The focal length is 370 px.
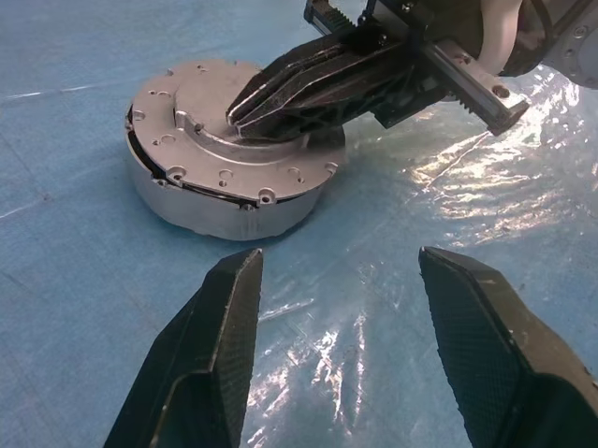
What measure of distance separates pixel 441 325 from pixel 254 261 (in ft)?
0.164

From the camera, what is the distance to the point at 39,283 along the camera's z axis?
0.129 m

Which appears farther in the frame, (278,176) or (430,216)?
(430,216)

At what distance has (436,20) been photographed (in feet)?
0.433

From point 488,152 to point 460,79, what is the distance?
13.8 cm

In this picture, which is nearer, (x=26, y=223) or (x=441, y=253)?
(x=441, y=253)

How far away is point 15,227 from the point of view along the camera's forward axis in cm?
13.9

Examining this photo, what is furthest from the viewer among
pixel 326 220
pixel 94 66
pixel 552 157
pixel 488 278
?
pixel 552 157

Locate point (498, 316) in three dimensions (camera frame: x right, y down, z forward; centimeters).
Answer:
(3.6, 1.7, 6.6)

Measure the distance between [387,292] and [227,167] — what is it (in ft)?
0.280

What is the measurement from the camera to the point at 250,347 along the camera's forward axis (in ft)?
0.303

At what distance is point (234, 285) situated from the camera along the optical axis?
7.7 cm

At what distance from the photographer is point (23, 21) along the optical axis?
0.732 feet

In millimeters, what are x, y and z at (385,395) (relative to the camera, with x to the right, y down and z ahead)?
(31, 62, 132)

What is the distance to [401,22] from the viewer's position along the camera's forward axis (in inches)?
5.38

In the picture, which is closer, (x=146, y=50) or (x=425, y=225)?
(x=425, y=225)

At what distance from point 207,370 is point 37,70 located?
21.7cm

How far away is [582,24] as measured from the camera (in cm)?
15.4

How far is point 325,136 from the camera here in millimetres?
163

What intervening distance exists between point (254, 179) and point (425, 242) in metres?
0.094

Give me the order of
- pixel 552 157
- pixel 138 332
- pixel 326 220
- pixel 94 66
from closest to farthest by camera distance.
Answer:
pixel 138 332 → pixel 326 220 → pixel 94 66 → pixel 552 157

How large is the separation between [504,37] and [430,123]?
0.110m

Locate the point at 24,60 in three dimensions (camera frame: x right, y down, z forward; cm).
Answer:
(-15.1, -9.1, 20.2)
